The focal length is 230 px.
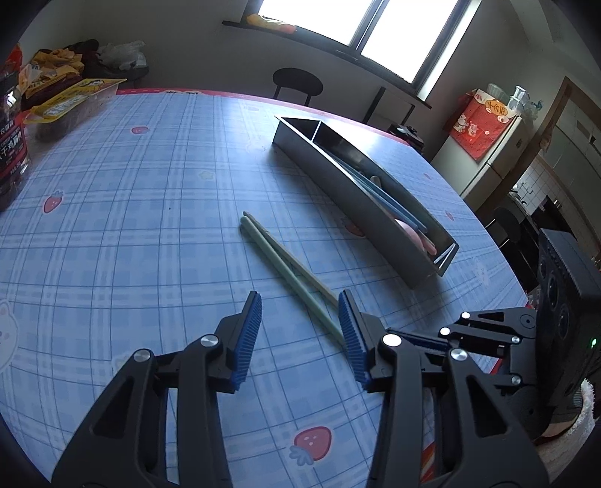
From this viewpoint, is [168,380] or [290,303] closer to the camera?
[168,380]

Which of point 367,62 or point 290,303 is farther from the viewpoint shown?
point 367,62

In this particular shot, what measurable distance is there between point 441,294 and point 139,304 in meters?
0.29

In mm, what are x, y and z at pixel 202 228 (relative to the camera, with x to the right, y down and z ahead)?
(-79, -10, 176)

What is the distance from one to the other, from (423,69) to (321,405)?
6.783ft

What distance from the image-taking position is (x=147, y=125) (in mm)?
245

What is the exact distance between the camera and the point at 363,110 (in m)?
1.33

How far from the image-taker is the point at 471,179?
4.598 feet

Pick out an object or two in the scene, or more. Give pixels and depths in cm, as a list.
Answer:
- tray (357, 195): 23.6 cm
- black chair (297, 81): 90.2 cm
- chopsticks (281, 265): 17.6 cm

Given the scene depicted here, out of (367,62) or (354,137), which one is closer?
(354,137)

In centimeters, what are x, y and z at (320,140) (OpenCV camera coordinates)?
(3.3, -16.4, 35.3)

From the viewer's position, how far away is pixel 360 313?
97 millimetres

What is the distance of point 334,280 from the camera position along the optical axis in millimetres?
190

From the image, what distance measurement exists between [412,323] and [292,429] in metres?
0.14

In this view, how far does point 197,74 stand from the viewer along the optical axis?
0.83 meters

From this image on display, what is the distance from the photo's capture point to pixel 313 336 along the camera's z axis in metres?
0.15

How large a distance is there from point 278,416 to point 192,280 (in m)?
0.10

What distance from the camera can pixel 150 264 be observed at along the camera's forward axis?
0.454 ft
